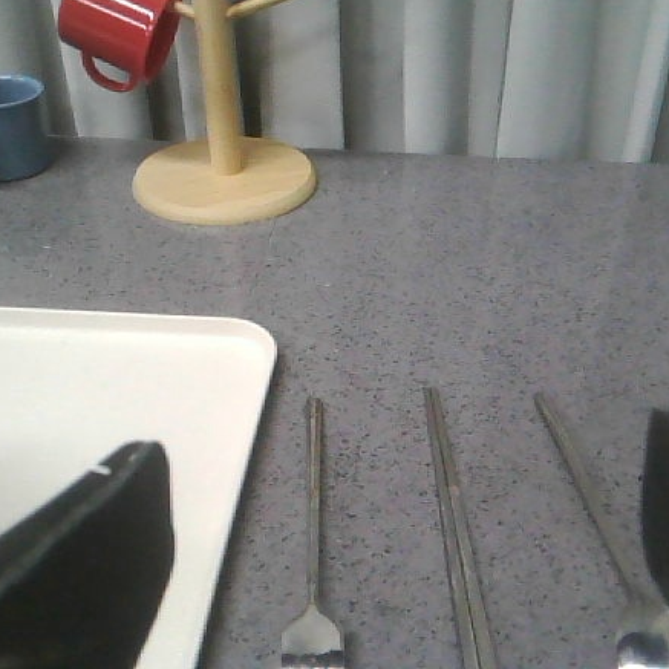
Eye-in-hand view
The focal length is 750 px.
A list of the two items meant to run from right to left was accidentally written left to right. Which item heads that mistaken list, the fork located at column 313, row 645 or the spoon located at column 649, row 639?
the fork
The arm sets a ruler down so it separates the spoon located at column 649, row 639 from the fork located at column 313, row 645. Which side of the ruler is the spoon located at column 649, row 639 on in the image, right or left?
right
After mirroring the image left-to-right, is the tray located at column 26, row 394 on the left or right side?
right
